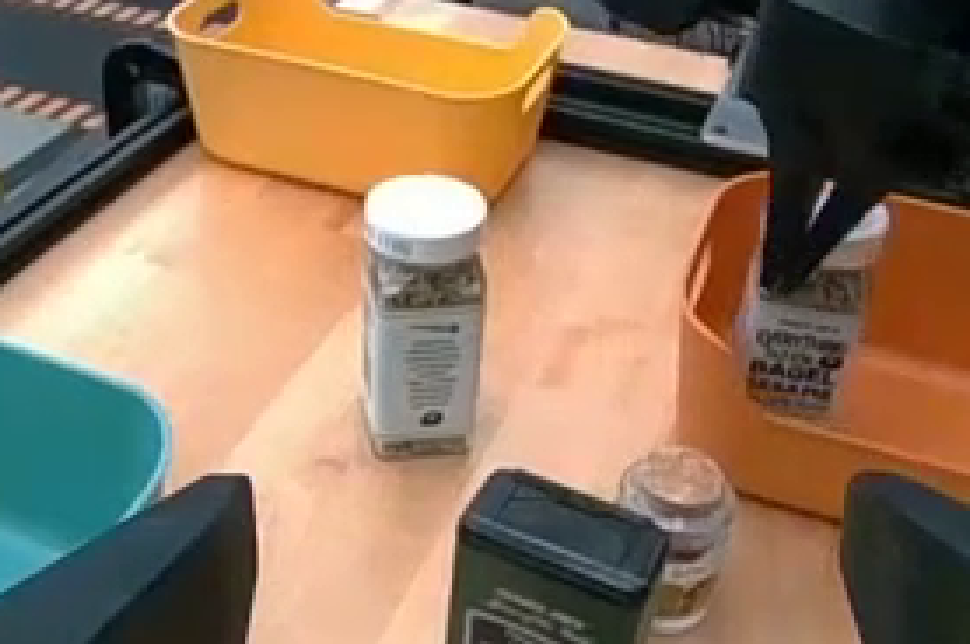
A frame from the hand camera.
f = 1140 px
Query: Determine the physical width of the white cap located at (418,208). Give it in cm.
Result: 4.3
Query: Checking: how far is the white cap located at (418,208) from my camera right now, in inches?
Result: 16.2
